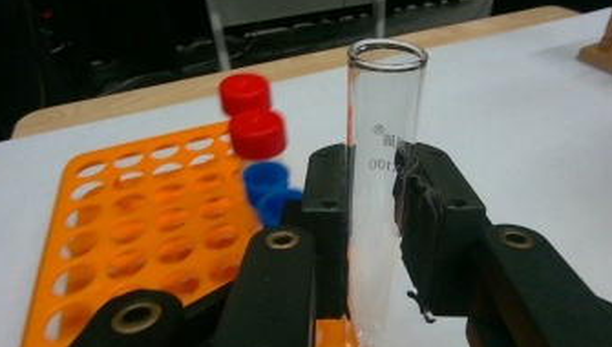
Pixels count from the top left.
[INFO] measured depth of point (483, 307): 2.8 inches
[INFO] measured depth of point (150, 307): 2.4 inches
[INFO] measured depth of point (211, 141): 11.0 inches
